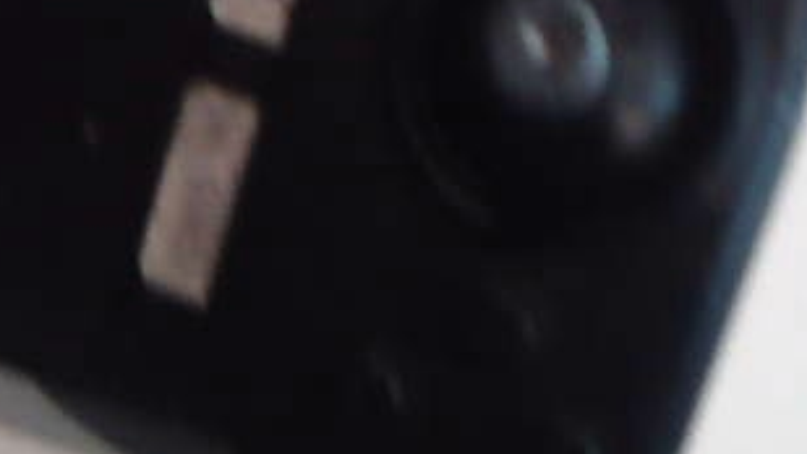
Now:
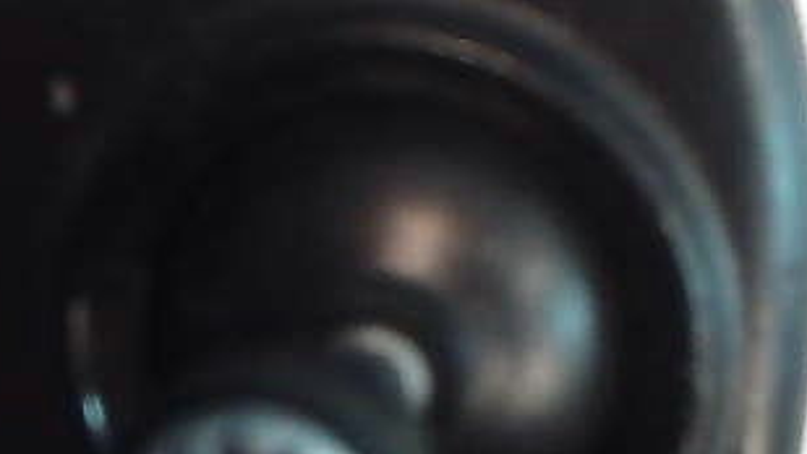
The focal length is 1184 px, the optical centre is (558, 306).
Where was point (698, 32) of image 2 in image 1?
out of view
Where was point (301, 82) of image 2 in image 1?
out of view
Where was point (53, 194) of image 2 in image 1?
out of view
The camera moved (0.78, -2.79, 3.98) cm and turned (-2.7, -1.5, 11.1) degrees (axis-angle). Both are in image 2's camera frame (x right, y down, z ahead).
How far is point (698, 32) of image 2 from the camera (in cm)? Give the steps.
Same point in image 1: out of view, so can't triangulate
Depth ≈ 5.3 cm
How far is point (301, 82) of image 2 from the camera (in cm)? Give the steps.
Same point in image 1: out of view, so can't triangulate
Depth ≈ 5.5 cm
